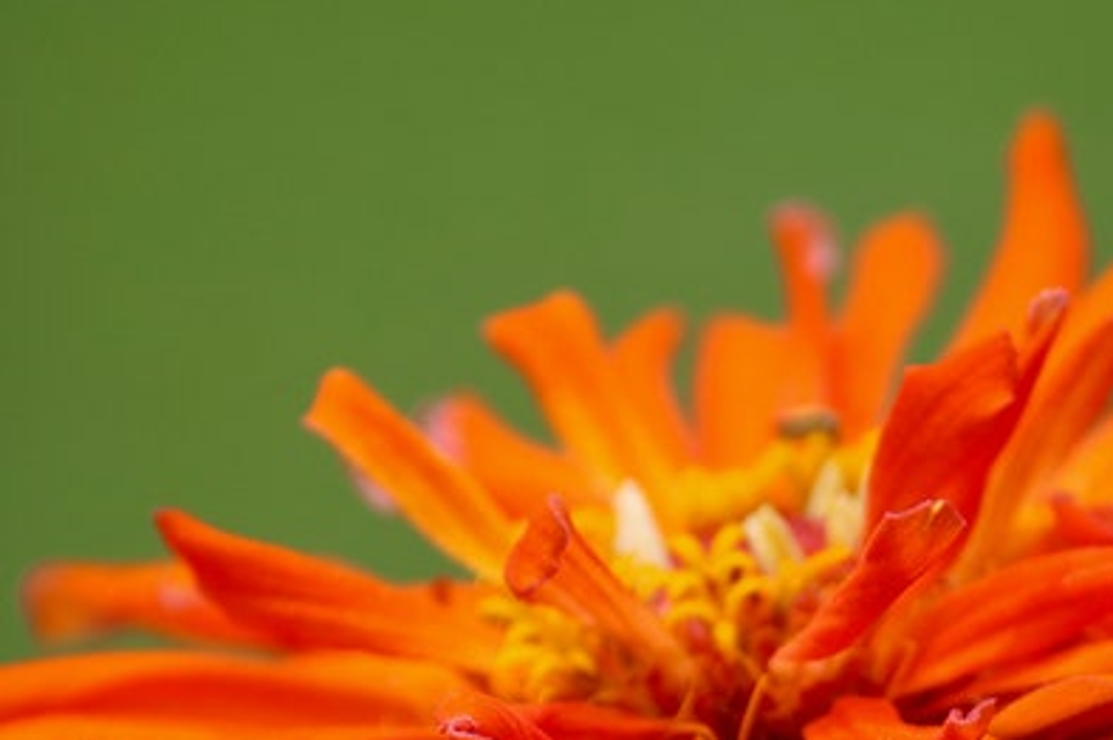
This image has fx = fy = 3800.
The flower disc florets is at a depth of 19.1 centimeters.
